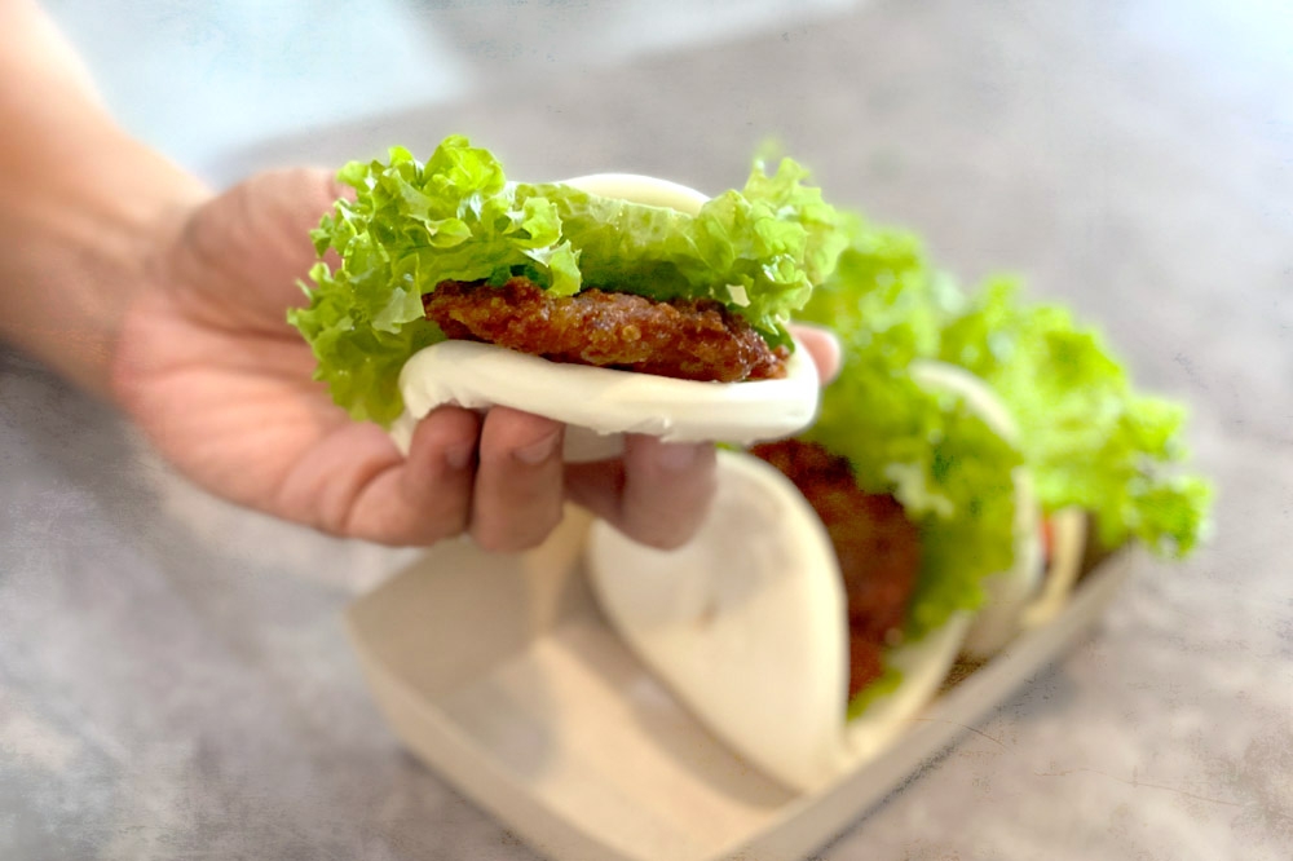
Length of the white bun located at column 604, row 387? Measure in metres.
0.090m
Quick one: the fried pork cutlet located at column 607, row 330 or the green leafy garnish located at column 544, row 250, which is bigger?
the green leafy garnish
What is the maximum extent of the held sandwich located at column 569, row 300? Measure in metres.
0.105m
